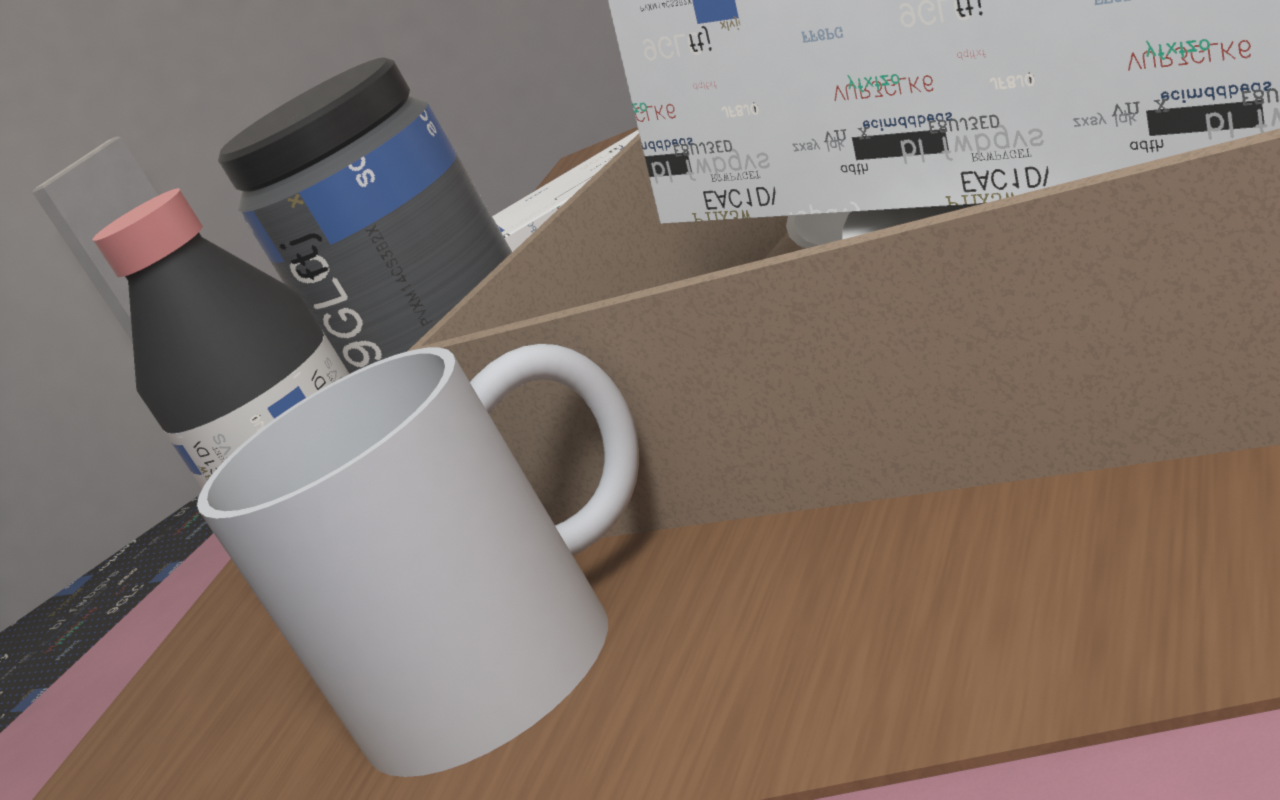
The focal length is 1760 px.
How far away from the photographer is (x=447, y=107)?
3.697 metres

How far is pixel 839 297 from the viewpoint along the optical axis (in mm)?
450

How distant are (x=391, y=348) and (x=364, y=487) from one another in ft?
0.577

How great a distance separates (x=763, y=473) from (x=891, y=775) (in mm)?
138

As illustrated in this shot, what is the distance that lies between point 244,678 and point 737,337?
8.81 inches

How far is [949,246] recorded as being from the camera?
425mm

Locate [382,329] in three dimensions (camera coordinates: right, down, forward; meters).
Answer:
(-0.088, -0.024, 0.606)

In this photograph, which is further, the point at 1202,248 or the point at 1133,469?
the point at 1133,469

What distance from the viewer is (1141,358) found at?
1.365 feet

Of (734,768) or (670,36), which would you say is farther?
(670,36)

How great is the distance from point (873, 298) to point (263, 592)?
0.175m

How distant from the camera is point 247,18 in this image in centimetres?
348.0

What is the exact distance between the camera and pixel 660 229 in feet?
2.121

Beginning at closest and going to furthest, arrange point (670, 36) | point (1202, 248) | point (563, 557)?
point (1202, 248) → point (563, 557) → point (670, 36)

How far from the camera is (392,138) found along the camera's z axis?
0.592 m

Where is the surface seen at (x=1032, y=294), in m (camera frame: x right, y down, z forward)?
(0.094, -0.025, 0.421)

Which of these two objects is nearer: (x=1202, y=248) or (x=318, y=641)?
(x=1202, y=248)

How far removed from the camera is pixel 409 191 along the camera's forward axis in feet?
1.954

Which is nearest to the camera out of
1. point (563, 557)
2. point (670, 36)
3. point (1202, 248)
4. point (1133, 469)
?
point (1202, 248)

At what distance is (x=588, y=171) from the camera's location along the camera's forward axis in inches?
32.12

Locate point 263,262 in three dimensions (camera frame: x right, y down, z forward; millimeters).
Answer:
(-758, -277, 3546)

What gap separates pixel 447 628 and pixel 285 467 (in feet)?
0.272

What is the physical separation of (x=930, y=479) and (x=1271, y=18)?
0.468ft
